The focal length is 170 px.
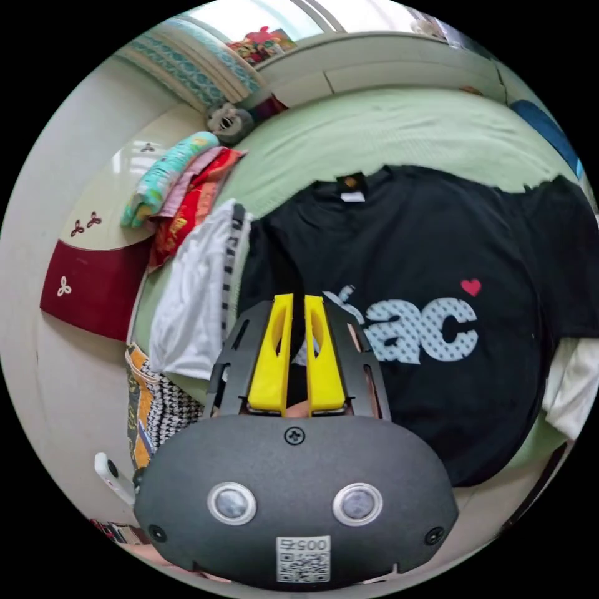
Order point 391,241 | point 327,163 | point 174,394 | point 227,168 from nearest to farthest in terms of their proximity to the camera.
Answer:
point 391,241 → point 327,163 → point 174,394 → point 227,168

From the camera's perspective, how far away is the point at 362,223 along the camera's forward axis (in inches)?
11.65

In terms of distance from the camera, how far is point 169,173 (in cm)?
51.9

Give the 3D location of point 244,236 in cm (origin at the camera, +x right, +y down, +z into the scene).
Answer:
(-15.6, -18.1, 43.9)

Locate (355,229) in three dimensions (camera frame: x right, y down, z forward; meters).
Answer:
(0.099, -0.137, 0.299)

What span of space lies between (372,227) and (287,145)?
648mm

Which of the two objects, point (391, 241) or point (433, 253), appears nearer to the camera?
point (433, 253)

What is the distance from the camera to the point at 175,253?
689 millimetres

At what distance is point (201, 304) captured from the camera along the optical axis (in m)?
0.371

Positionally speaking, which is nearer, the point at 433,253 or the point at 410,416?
the point at 410,416

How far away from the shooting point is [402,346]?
218 mm

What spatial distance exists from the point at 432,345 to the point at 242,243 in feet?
1.533

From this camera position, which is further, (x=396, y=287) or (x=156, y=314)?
(x=156, y=314)

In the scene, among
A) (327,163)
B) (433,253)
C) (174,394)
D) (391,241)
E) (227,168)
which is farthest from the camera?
(227,168)

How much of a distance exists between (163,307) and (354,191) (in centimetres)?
58.9

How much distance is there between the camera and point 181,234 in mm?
626

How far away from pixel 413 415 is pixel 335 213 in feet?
1.231

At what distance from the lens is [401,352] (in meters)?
0.216

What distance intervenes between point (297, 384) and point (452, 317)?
26.4 cm

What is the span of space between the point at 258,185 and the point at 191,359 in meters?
0.603

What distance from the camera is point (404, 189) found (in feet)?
0.898

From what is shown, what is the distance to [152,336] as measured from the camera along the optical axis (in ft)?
1.321

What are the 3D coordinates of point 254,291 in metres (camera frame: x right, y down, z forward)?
(-0.100, -0.026, 0.354)
